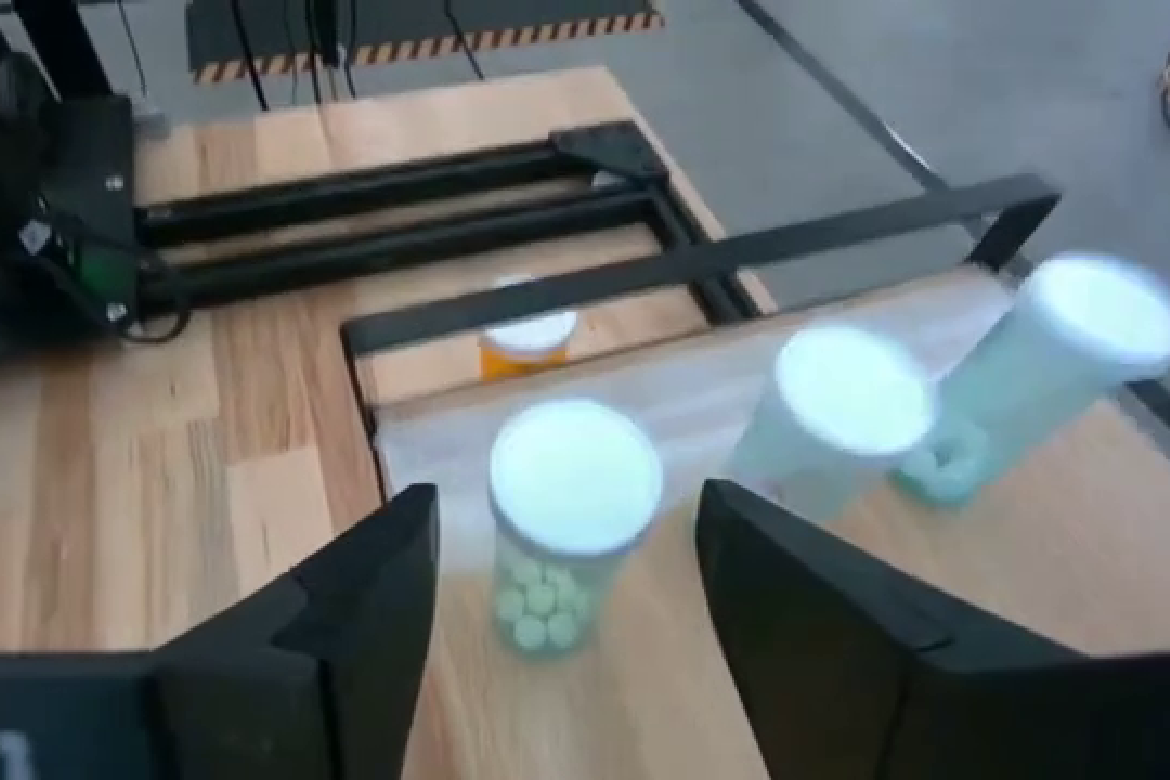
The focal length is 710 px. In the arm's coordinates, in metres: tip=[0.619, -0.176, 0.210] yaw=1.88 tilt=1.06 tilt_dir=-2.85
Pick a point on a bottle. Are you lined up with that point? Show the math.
Bottle: at (1086, 336)
Going straight down, the gripper lands at: (573, 513)
Gap right in the picture ≈ 0.094 m
Gap up in the picture ≈ 0.033 m
Picture right, in the arm's axes = (cos(yaw), sin(yaw)) = (cos(1.88), sin(1.88)) = (-0.304, 0.953)
Picture up, in the arm's axes = (-sin(yaw), cos(yaw)) = (-0.953, -0.304)
Move = gap right * picture right + gap up * picture up = 0.094 * (-0.304, 0.953) + 0.033 * (-0.953, -0.304) = (-0.060, 0.080) m
New position = tip + move = (0.619, -0.176) + (-0.060, 0.080) = (0.559, -0.096) m
Distance to move = sqrt((-0.060)^2 + 0.080^2) = 0.100 m
Lined up (within 0.02 m)? 0.100 >= 0.02, so no
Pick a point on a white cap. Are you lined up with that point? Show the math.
White cap: at (575, 458)
Going straight down, the gripper lands at: (573, 513)
Gap right in the picture ≈ 0.000 m
Gap up in the picture ≈ 0.003 m
Picture right, in the arm's axes = (cos(yaw), sin(yaw)) = (cos(1.88), sin(1.88)) = (-0.304, 0.953)
Picture up, in the arm's axes = (-sin(yaw), cos(yaw)) = (-0.953, -0.304)
Move = gap right * picture right + gap up * picture up = 0.000 * (-0.304, 0.953) + 0.003 * (-0.953, -0.304) = (-0.003, -0.001) m
New position = tip + move = (0.619, -0.176) + (-0.003, -0.001) = (0.616, -0.177) m
Distance to move = sqrt((-0.003)^2 + (-0.001)^2) = 0.003 m
Lined up (within 0.02 m)? 0.003 < 0.02, so yes
